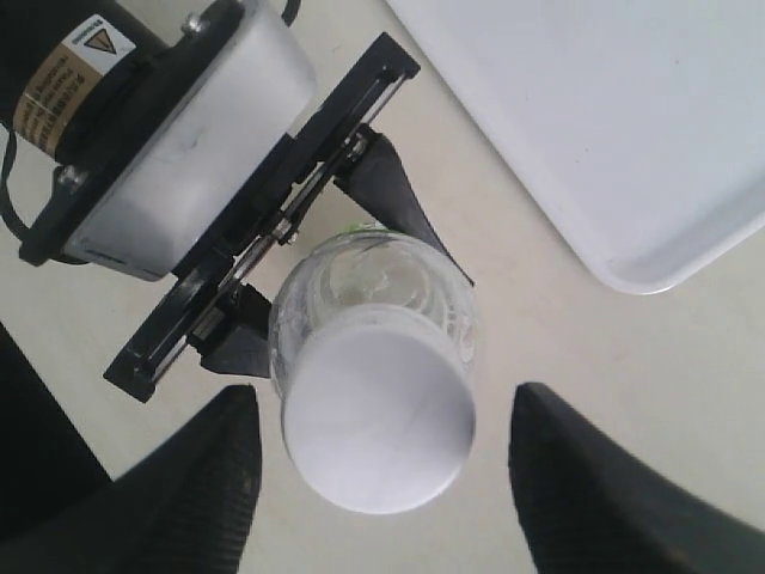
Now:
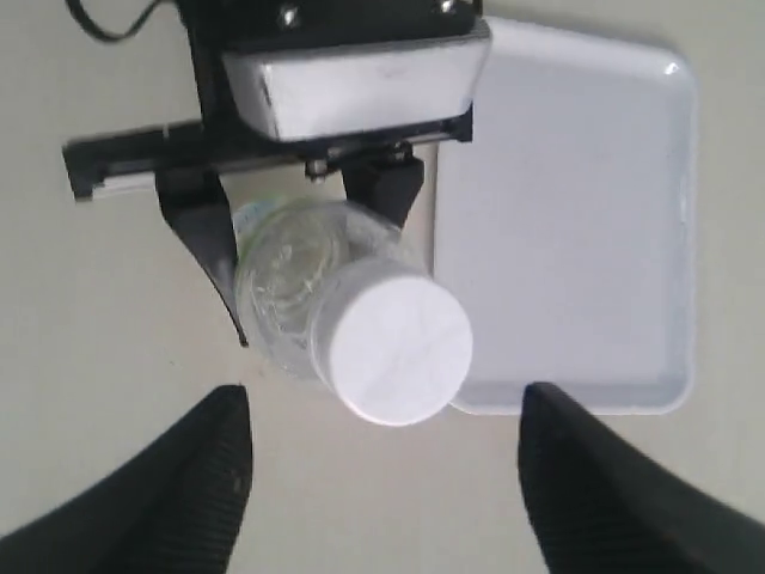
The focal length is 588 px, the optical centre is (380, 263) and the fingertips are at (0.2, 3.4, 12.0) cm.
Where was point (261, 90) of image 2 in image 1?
[102, 258]
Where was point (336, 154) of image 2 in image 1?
[289, 205]
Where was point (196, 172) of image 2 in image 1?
[212, 307]
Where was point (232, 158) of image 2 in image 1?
[226, 271]
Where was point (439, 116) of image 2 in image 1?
[296, 115]
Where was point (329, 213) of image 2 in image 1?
[307, 269]
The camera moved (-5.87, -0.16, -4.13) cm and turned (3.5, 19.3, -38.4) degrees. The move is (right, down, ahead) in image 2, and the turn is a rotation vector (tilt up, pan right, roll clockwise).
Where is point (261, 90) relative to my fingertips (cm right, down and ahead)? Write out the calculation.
In image 1: (102, 258)
Lens distortion: small
Without the rotation = (102, 258) rotated by (-3.5, -19.3, 38.4) degrees = (-104, 8)
Parallax in x = -104 - 261 = -365 px
Pixels from centre = -104 - 380 = -484 px
Depth = (focal length · move right - pixels from centre · move ahead) / parallax = (588 · (-5.87) - (-484) · (-4.13)) / (-365) = (-3451.56 - 1998.92) / (-365) = -5450.48 / (-365) = 14.9 cm
Right of the camera = (x - centre x) · depth / focal length = (261 - 380) · 14.9 / 588 = -3.0 cm
Down from the camera = (y - centre y) · depth / focal length = (90 - 263) · 14.9 / 588 = -4.4 cm
Offset = (right, down, depth) - fingertips = (-3.0, -4.4, 14.9) - (0.2, 3.4, 12.0) = (-3.2, -7.8, 2.9) cm
Between the fingers? no
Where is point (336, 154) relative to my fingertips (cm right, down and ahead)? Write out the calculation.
In image 1: (289, 205)
Lens distortion: small
Without the rotation = (289, 205) rotated by (-3.5, -19.3, 38.4) degrees = (136, 118)
Parallax in x = 136 - 336 = -200 px
Pixels from centre = 136 - 380 = -244 px
Depth = (focal length · move right - pixels from centre · move ahead) / parallax = (588 · (-5.87) - (-244) · (-4.13)) / (-200) = (-3451.56 - 1007.72) / (-200) = -4459.28 / (-200) = 22.3 cm
Right of the camera = (x - centre x) · depth / focal length = (336 - 380) · 22.3 / 588 = -1.7 cm
Down from the camera = (y - centre y) · depth / focal length = (154 - 263) · 22.3 / 588 = -4.1 cm
Offset = (right, down, depth) - fingertips = (-1.7, -4.1, 22.3) - (0.2, 3.4, 12.0) = (-1.9, -7.5, 10.3) cm
Between the fingers? no
